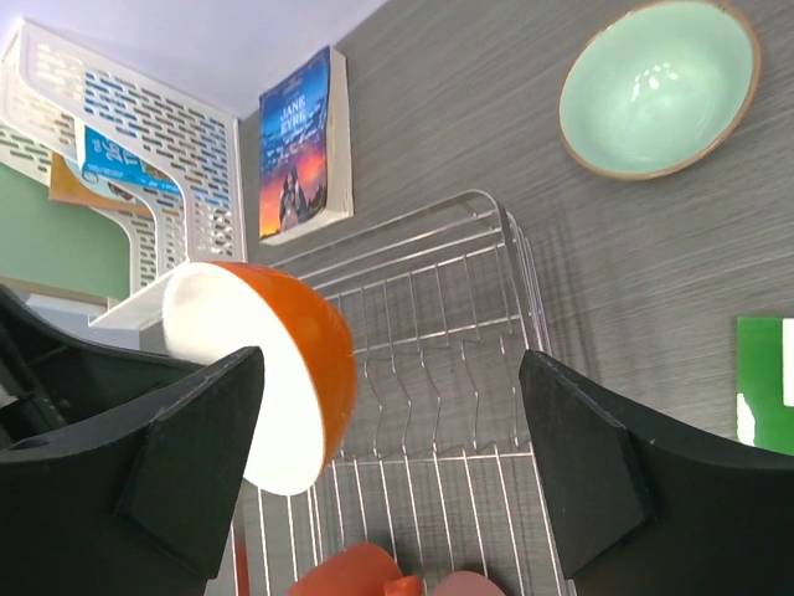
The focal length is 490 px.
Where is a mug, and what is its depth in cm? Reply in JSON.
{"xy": [221, 307], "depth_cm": 24.6}
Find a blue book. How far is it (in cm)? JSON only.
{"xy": [103, 158], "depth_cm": 57.8}
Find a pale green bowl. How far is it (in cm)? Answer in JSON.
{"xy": [663, 83], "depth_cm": 34.1}
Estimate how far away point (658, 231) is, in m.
0.357
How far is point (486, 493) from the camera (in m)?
0.418
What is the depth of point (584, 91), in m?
0.349
